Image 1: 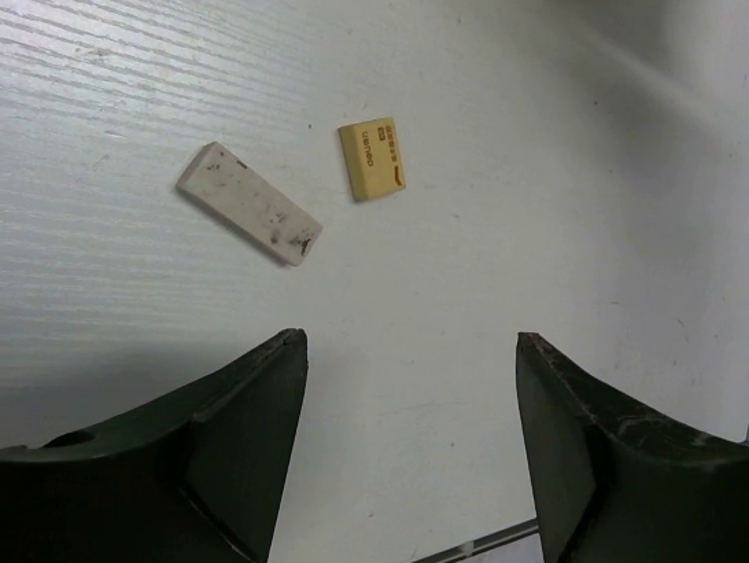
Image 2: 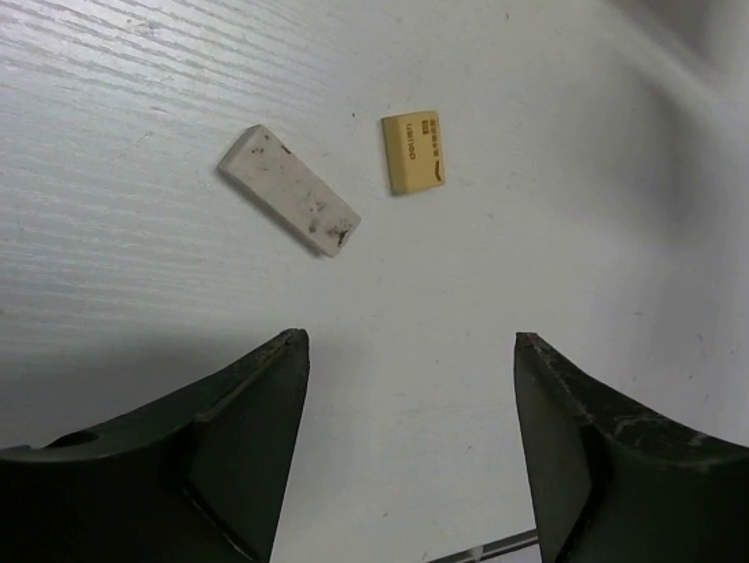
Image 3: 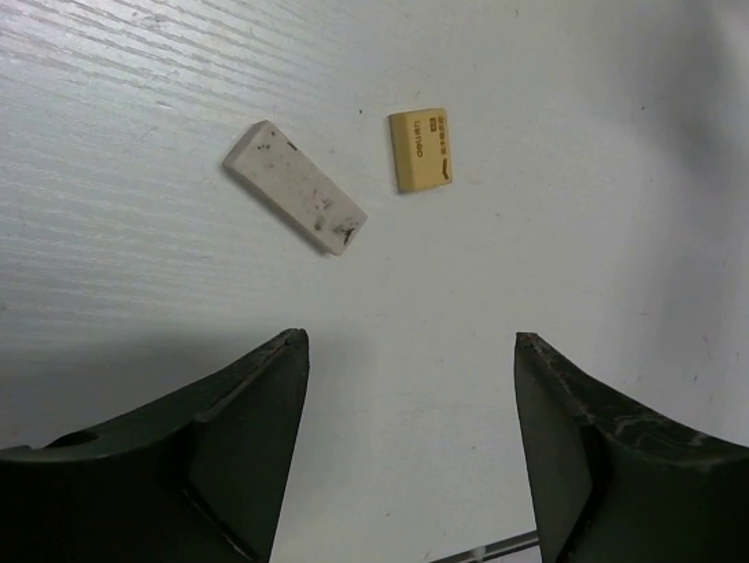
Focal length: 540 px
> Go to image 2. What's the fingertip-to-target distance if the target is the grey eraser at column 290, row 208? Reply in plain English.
I'd put it at 8.0 cm.
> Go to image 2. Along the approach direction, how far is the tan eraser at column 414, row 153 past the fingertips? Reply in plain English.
About 10.4 cm along the axis.
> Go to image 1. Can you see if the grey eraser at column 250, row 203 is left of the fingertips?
yes
